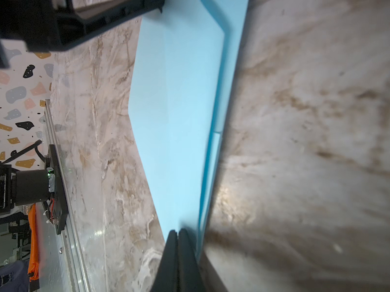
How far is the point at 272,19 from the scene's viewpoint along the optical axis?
6.9cm

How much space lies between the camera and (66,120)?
0.30m

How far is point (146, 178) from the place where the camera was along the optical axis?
123 mm

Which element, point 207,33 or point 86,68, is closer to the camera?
point 207,33

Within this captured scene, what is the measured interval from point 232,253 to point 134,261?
0.315 ft

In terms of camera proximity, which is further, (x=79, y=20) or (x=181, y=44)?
(x=181, y=44)

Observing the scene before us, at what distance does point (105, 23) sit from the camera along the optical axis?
0.281 feet

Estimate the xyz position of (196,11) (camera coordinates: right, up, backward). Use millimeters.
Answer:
(0, 68, -89)

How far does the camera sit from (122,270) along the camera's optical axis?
0.474ft

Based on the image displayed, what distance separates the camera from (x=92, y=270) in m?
0.19

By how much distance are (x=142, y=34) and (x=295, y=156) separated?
132 millimetres

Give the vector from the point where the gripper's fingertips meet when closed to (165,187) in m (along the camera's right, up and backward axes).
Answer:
(-0.009, 0.024, -0.012)

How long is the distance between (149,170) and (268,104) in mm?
86

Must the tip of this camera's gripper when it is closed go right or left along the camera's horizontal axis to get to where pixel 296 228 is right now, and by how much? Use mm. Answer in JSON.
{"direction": "right", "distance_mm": 47}

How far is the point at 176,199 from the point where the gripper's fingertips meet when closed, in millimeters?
20

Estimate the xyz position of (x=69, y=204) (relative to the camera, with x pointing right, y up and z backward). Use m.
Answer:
(-0.223, -0.097, -0.270)

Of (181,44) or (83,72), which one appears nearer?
(181,44)

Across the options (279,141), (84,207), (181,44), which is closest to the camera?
(279,141)

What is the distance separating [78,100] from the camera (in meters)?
0.25

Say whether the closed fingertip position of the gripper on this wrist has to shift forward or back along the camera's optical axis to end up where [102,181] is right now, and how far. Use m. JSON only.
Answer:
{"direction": "forward", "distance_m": 0.082}

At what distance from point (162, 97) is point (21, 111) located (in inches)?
25.02

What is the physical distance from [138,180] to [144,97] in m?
0.06

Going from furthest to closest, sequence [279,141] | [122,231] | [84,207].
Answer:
[84,207] → [122,231] → [279,141]

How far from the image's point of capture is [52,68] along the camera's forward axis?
452 millimetres

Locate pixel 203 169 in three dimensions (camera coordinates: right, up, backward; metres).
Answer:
(0.004, -0.012, -0.086)

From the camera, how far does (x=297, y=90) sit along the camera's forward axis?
0.210 feet

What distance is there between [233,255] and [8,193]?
15.75 inches
